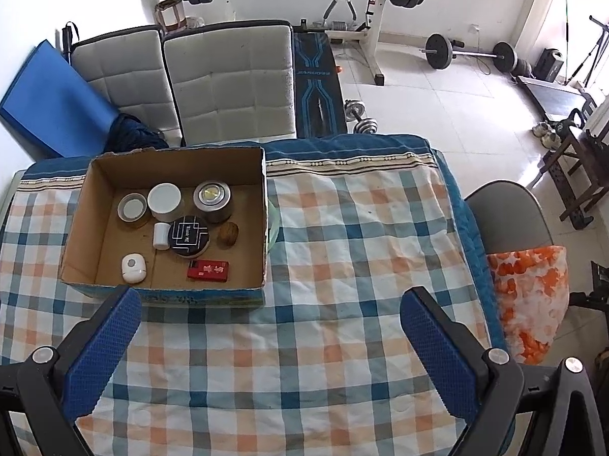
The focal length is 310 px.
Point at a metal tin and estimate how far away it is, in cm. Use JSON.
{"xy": [211, 195], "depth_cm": 52.8}
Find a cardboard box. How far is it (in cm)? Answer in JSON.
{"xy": [98, 243], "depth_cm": 52.2}
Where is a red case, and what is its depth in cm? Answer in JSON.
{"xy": [200, 269], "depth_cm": 50.3}
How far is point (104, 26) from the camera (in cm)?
109.9
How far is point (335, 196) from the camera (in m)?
0.581
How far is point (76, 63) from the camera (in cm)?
86.4
